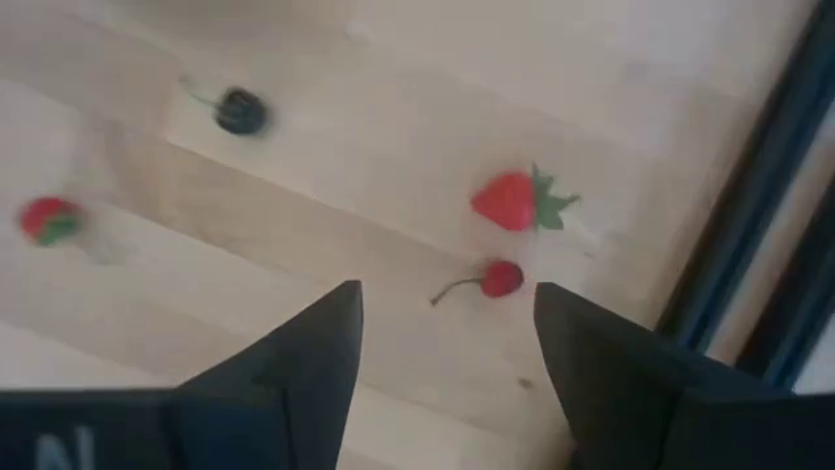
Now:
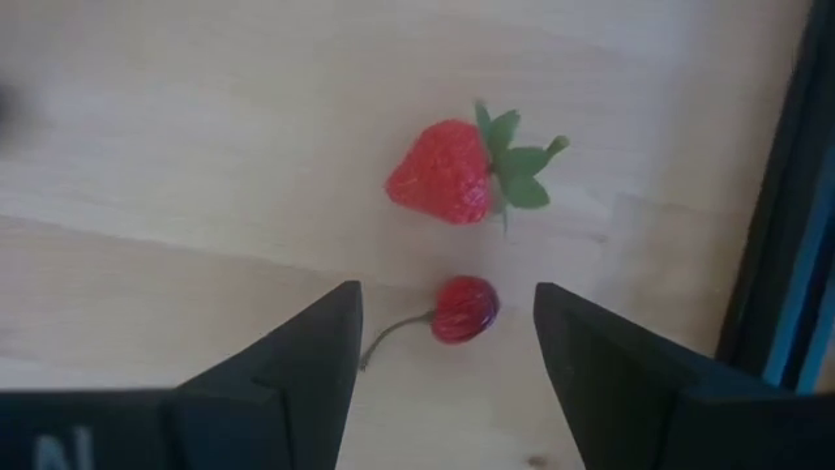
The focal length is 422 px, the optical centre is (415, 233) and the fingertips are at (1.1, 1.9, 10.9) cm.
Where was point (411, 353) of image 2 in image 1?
[465, 300]
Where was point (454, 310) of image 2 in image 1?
[497, 279]
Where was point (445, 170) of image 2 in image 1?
[509, 199]
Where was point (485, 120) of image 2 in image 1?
[536, 175]
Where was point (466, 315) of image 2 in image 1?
[503, 283]
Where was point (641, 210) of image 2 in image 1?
[619, 243]
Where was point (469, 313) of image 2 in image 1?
[504, 283]
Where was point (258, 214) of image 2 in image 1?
[391, 201]
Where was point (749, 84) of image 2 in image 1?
[703, 177]
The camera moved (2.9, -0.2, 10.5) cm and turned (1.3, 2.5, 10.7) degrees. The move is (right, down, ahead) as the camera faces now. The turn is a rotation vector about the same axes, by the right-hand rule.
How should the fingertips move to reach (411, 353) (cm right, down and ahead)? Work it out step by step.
Same point in image 1: (465, 300)
Lens distortion: small
With the camera's turn undone = (465, 300) rotated by (-1.3, -2.5, -10.7) degrees = (459, 301)
Shift in y = 301 - 353 = -52 px
Pixels from centre = 301 - 233 = 68 px
Depth = (focal length * move down - pixels from centre * move ahead) / shift = (422 * (-0.2) - 68 * 10.5) / (-52) = (-84.4 - 714) / (-52) = -798.4 / (-52) = 15.4 cm
Right of the camera = (x - centre x) * depth / focal length = (411 - 415) * 15.4 / 422 = -0.1 cm
Down from the camera = (y - centre y) * depth / focal length = (353 - 233) * 15.4 / 422 = 4.4 cm
From the fingertips = (right, down, depth) - fingertips = (-0.1, 4.4, 15.4) - (1.1, 1.9, 10.9) = (-1.2, 2.5, 4.5) cm
Between the fingers? no
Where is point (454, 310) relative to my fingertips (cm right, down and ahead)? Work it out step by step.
Same point in image 1: (497, 279)
Lens distortion: small
With the camera's turn undone = (497, 279) rotated by (-1.3, -2.5, -10.7) degrees = (486, 274)
Shift in y = 274 - 310 = -36 px
Pixels from centre = 274 - 233 = 41 px
Depth = (focal length * move down - pixels from centre * move ahead) / shift = (422 * (-0.2) - 41 * 10.5) / (-36) = (-84.4 - 430.5) / (-36) = -514.9 / (-36) = 14.3 cm
Right of the camera = (x - centre x) * depth / focal length = (454 - 415) * 14.3 / 422 = 1.3 cm
Down from the camera = (y - centre y) * depth / focal length = (310 - 233) * 14.3 / 422 = 2.6 cm
From the fingertips = (right, down, depth) - fingertips = (1.3, 2.6, 14.3) - (1.1, 1.9, 10.9) = (0.2, 0.7, 3.4) cm
Between the fingers? no
